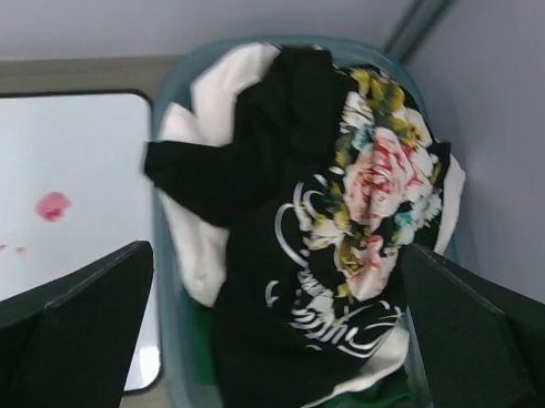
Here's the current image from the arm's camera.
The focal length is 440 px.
Q1. Moving the basket at (177, 375) away from the photo's centre by pushing: which side is the pusher on, left or right?
Options: left | right
A1. right

Q2. I want to add a text label beside the white tee at (204, 252) on its side away from the gripper. Should it go to the left or right of the white tee at (204, 252)?
Options: left | right
A2. left

